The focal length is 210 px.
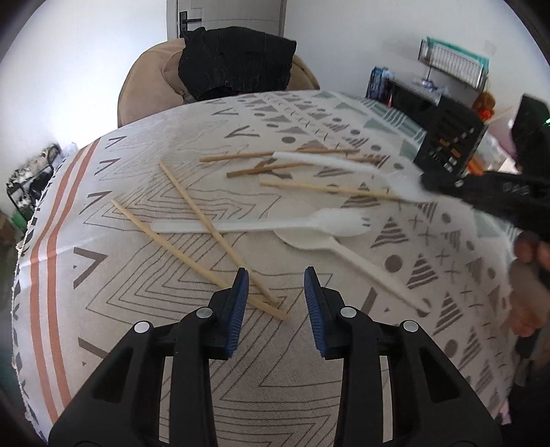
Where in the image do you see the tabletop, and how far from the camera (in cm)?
(123, 302), 11.5 cm

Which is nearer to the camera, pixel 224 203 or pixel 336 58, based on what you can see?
pixel 224 203

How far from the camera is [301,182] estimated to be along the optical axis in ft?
0.68

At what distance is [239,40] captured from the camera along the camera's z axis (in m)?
0.38

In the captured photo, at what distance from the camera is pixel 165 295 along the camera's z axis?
125 mm

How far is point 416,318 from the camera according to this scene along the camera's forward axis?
12.2cm

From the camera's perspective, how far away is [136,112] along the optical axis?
0.33 metres

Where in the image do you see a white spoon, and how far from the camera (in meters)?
(344, 254), 0.150 meters

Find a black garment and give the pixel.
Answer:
[237,62]

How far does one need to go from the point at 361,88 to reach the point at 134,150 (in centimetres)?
113.9

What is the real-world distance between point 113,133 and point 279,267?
39.2 cm

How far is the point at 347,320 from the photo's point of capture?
0.229ft

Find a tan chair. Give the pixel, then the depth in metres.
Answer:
(144, 79), 0.319 metres

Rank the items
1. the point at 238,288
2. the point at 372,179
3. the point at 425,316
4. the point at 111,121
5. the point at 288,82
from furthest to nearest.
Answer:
the point at 111,121 > the point at 288,82 > the point at 372,179 > the point at 425,316 > the point at 238,288

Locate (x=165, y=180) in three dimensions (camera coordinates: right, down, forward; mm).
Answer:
(-112, -41, 194)

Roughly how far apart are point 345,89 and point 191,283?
1.29m

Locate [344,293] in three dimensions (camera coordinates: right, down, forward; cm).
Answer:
(4.9, 5.1, 13.7)

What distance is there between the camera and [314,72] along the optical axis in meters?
1.16

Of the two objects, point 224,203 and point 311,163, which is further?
point 311,163

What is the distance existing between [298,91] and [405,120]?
0.837 ft

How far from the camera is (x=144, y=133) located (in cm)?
27.2
